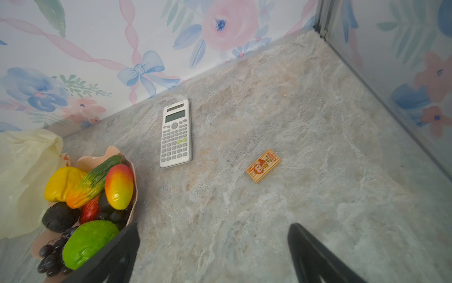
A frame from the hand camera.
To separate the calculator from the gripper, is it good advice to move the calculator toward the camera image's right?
no
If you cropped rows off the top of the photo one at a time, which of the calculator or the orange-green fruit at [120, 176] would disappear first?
the calculator
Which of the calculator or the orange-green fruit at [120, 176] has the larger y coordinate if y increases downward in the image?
the orange-green fruit
